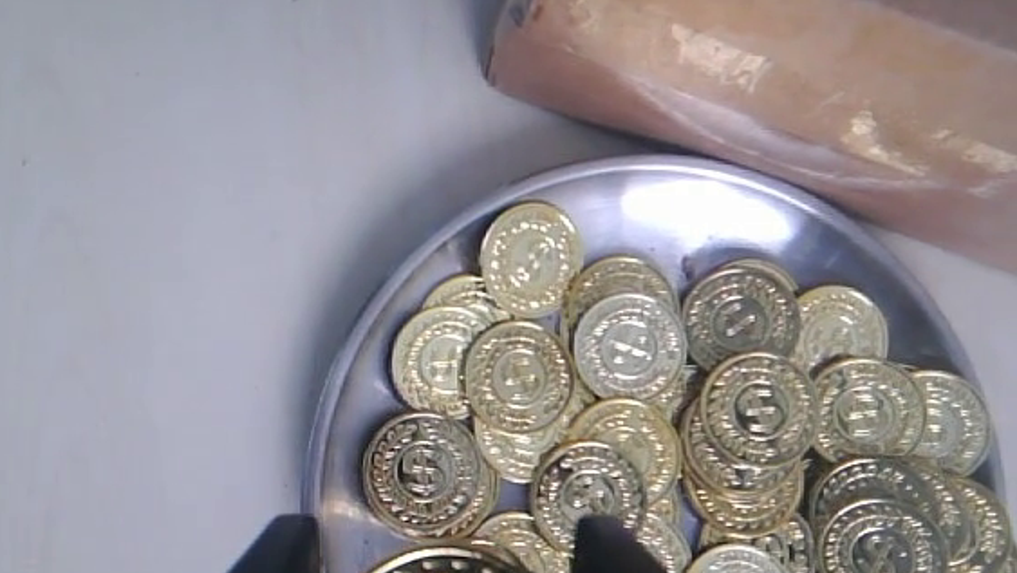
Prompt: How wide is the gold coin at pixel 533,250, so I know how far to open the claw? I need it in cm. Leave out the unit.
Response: 3

